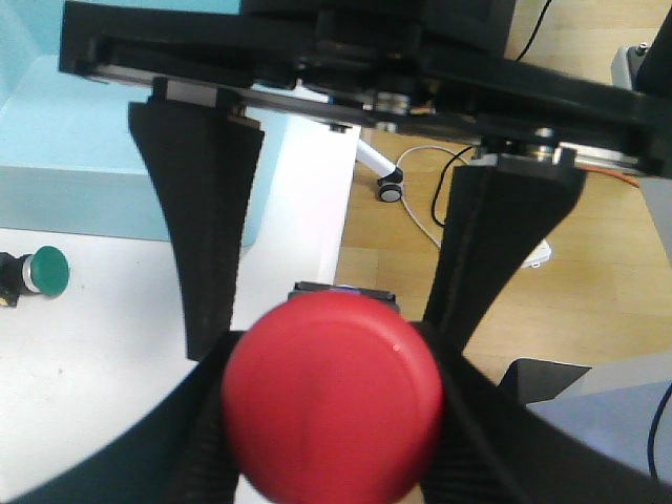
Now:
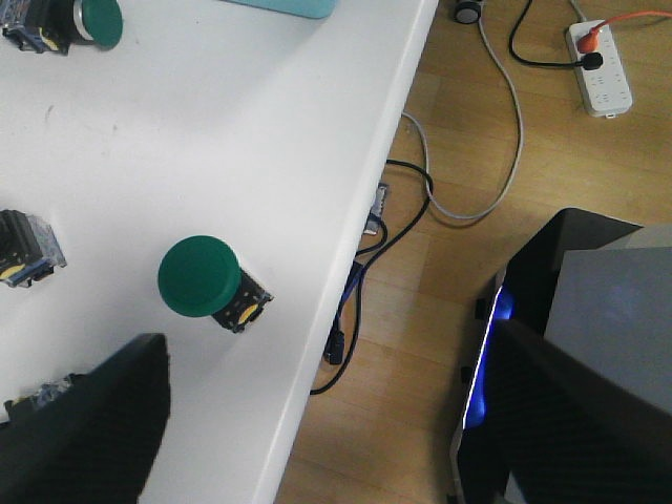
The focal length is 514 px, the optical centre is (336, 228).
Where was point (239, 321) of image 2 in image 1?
out of view
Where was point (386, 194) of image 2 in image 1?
hidden
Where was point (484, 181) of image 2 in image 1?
hidden
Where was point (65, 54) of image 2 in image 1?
[14, 306]
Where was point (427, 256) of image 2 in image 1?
hidden
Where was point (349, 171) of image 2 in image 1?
hidden
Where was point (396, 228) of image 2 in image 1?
hidden
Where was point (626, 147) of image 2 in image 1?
[557, 291]
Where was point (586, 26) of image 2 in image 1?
hidden
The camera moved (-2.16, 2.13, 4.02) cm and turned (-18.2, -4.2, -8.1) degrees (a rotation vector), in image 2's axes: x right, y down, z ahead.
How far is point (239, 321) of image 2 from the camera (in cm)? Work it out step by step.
Same point in image 1: out of view, so can't triangulate
Depth by eye ~ 26.3 cm
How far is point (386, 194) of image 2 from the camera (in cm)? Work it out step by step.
Same point in image 1: hidden, so can't triangulate
Depth by eye ~ 110.6 cm
